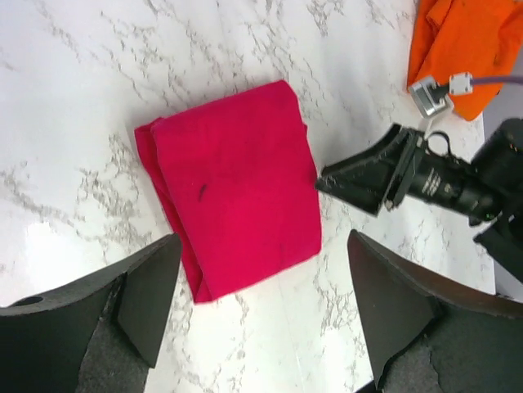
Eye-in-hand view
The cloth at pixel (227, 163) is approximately 18.7 centimeters in width.
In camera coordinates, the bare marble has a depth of 32.6 centimeters.
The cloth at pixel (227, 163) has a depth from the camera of 35.6 centimeters.
